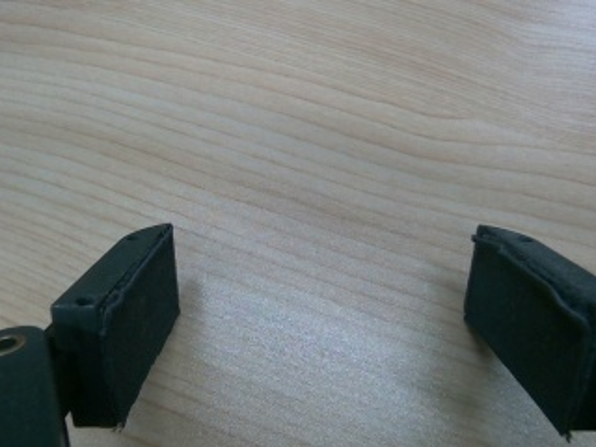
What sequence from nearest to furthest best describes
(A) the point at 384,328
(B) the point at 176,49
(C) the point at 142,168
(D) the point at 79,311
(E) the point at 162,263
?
(D) the point at 79,311 → (E) the point at 162,263 → (A) the point at 384,328 → (C) the point at 142,168 → (B) the point at 176,49

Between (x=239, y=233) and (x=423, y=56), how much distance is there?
97mm

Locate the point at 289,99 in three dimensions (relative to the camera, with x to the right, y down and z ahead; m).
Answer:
(-0.003, -0.042, 0.138)

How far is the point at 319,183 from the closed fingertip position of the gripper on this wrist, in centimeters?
2.1

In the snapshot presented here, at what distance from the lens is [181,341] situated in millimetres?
99

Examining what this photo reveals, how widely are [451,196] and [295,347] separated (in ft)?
0.210

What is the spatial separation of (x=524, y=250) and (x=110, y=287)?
0.073 meters

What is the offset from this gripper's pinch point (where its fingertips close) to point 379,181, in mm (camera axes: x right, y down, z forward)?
(19, -19, 11)

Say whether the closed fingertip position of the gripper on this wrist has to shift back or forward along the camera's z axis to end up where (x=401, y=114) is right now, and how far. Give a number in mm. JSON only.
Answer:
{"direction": "forward", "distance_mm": 23}

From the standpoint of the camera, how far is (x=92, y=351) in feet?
0.197

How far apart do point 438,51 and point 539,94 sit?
0.038 metres

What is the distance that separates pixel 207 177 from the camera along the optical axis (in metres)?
0.122

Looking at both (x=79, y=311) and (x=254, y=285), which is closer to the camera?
(x=79, y=311)

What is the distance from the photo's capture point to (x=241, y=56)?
147 mm

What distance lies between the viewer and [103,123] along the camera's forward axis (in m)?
0.131

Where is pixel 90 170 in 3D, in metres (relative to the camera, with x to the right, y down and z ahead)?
(-0.064, -0.016, 0.122)

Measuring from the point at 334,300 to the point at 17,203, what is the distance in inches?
3.75

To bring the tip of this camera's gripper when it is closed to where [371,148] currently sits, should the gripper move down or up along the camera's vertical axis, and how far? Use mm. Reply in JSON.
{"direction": "up", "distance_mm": 30}

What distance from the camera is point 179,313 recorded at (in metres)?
0.102

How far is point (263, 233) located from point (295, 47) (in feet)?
0.257

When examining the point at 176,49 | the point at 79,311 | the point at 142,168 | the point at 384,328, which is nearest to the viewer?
the point at 79,311

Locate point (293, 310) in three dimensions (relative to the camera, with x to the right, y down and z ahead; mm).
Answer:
(-1, 22, 104)

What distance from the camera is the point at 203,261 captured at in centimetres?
10.9

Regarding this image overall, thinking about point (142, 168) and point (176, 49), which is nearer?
point (142, 168)

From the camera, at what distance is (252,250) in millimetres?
111

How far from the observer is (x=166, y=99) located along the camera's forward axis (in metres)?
0.137

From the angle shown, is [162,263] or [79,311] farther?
[162,263]
